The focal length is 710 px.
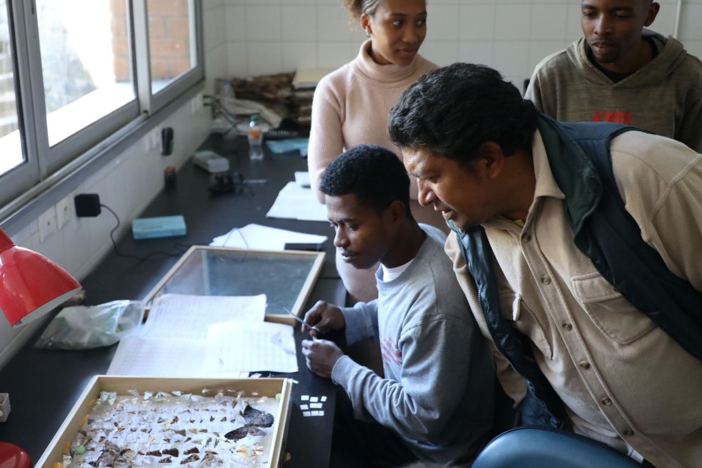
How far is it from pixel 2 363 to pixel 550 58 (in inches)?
64.7

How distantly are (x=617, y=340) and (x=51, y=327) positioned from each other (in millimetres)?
1249

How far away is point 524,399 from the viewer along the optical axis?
145cm

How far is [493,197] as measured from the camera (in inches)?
47.4

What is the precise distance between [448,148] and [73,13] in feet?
5.03

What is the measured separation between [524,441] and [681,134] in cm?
127

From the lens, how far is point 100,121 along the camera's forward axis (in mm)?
2252

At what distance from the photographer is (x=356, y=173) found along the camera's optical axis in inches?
61.2

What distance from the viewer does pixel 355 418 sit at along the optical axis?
155cm

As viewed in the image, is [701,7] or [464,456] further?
[701,7]

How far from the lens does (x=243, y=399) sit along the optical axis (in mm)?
1362

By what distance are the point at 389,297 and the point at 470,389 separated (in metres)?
0.25

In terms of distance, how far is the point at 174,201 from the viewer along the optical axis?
262 cm

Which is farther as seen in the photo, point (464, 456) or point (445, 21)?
point (445, 21)

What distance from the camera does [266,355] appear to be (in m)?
1.56

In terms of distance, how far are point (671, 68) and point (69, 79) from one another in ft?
5.77

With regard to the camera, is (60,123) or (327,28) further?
(327,28)

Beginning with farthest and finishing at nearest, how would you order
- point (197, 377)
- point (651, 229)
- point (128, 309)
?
point (128, 309) → point (197, 377) → point (651, 229)

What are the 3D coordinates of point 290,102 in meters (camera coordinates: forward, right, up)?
(3.73, -0.32, 0.69)

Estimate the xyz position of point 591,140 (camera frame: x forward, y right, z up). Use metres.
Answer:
(1.17, 0.40, 0.15)

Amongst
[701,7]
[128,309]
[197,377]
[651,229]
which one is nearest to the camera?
[651,229]

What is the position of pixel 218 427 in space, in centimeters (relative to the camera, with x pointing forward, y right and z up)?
(129, -24, -35)

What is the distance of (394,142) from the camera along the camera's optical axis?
4.06 ft
